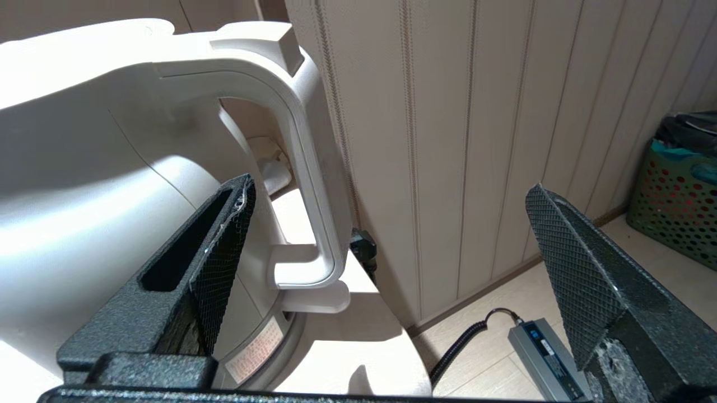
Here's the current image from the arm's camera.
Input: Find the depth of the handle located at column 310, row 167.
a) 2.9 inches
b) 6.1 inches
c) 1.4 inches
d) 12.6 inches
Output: b
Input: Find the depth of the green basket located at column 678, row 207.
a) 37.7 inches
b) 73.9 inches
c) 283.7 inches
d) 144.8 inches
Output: a
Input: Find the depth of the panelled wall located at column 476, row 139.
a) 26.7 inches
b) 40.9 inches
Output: a
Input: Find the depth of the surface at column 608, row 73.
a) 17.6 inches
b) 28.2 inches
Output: b
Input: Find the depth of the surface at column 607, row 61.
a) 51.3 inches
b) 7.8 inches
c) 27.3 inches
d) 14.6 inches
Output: c
